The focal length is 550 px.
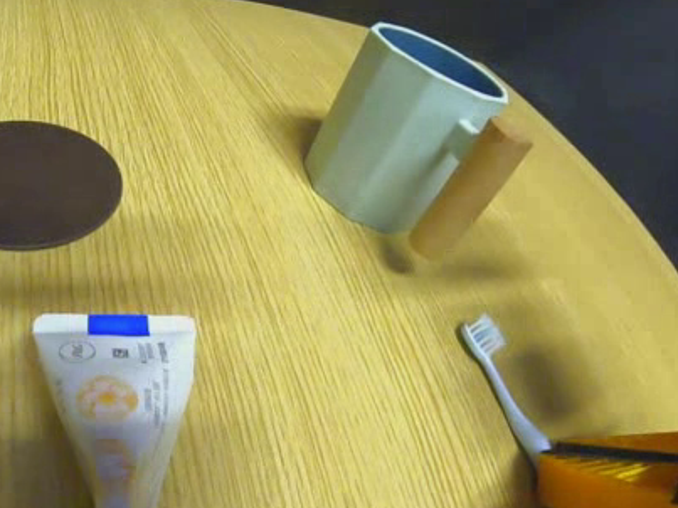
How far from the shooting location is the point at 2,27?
31.7 centimetres

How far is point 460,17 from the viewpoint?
23.72 inches

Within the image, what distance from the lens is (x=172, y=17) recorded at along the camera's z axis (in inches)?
16.57

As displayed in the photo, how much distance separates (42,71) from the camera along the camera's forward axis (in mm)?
294

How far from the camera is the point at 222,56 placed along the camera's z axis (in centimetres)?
39.5

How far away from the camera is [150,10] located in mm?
418

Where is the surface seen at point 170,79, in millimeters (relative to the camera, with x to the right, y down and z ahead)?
(-105, -137, 338)

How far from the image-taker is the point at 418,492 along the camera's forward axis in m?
0.207

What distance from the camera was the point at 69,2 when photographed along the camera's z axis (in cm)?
38.1

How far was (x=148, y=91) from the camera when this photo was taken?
317 mm
